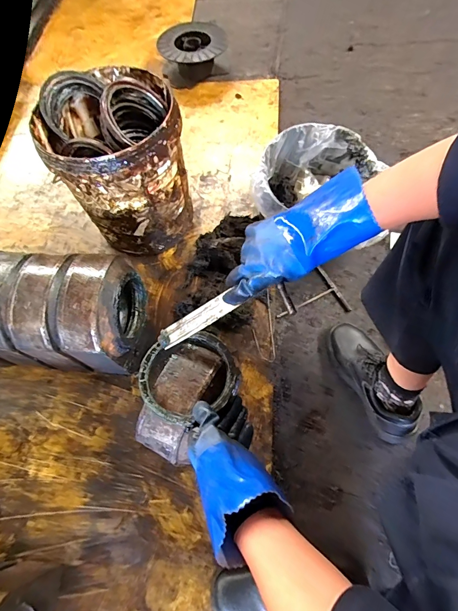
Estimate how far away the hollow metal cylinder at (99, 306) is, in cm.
73.1
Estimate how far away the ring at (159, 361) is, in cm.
54.8
